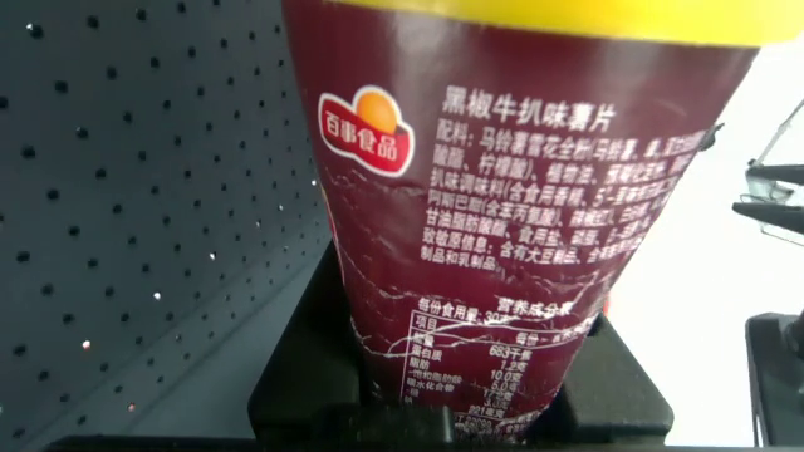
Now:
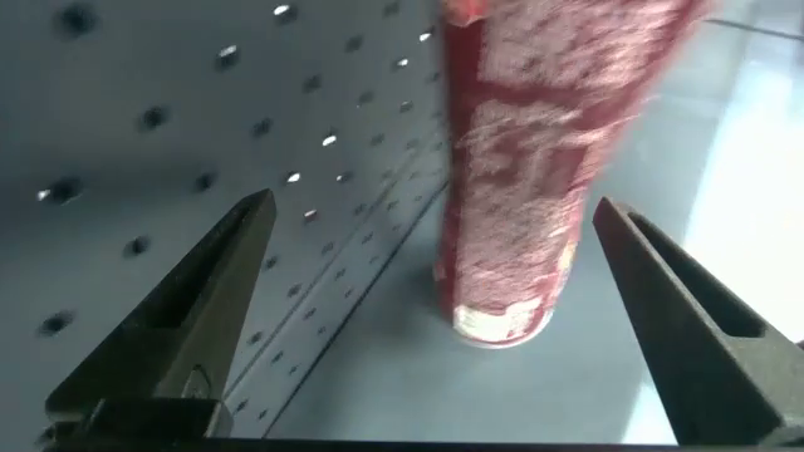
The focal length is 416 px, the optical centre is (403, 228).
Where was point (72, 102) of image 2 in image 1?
[92, 200]
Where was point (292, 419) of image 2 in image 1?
[152, 412]
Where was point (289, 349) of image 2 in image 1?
[159, 356]
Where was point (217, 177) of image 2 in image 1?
[139, 238]
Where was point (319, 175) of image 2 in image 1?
[194, 249]
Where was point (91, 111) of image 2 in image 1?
[97, 203]
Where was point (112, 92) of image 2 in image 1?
[106, 198]
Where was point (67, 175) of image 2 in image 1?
[81, 224]
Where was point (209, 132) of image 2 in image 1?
[139, 218]
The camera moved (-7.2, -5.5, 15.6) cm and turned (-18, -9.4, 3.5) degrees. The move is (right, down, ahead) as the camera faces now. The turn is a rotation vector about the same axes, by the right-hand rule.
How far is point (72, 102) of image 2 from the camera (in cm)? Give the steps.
Same point in image 1: (92, 200)
Lens distortion: small
Without the rotation = (92, 200) rotated by (18, 9.4, -3.5) degrees = (168, 88)
Parallax in x = 168 - 72 = 96 px
Pixels from centre = 168 - 403 = -235 px
Depth = (focal length × move right - pixels from centre × move ahead) / parallax = (416 × (-7.2) - (-235) × 15.6) / 96 = (-2995.2 - (-3666)) / 96 = 670.8 / 96 = 7.0 cm
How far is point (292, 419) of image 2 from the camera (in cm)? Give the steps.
Same point in image 1: (152, 412)
Lens distortion: small
Without the rotation = (152, 412) rotated by (18, 9.4, -3.5) degrees = (259, 273)
Parallax in y = 273 - 419 = -146 px
Pixels from centre = 273 - 228 = 45 px
Depth = (focal length × move down - pixels from centre × move ahead) / parallax = (416 × (-5.5) - 45 × 15.6) / (-146) = (-2288 - 702) / (-146) = -2990 / (-146) = 20.5 cm
